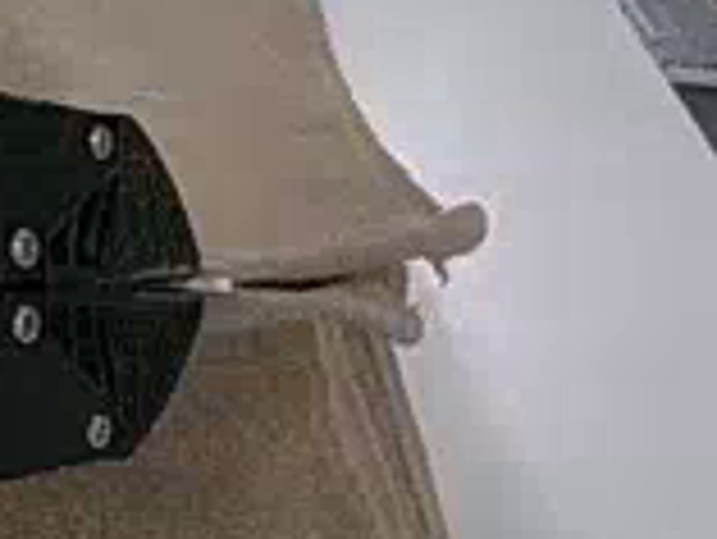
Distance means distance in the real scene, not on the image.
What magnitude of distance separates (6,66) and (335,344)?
13.9 centimetres

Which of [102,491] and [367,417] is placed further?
[367,417]

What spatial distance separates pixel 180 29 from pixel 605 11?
0.262 meters

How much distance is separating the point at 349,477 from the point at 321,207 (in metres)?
0.089

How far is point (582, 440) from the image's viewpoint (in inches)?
13.34

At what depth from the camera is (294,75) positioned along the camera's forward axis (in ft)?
1.244

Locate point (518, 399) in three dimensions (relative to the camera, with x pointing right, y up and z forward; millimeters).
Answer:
(56, -45, 340)

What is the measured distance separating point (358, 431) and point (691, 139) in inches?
10.95

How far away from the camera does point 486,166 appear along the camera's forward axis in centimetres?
41.6

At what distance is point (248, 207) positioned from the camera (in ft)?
1.060

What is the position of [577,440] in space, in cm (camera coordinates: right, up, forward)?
(7.7, -6.0, 33.8)

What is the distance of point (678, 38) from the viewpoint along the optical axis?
86.04 inches

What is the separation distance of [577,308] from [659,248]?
6.7 centimetres

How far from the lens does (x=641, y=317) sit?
1.282 ft

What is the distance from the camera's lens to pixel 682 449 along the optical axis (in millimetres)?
352

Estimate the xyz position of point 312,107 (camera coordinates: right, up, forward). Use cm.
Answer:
(-1.5, 5.9, 36.8)

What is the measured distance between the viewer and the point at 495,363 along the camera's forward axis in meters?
0.348

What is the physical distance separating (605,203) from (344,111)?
130 millimetres

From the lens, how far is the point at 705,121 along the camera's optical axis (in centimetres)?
216.5
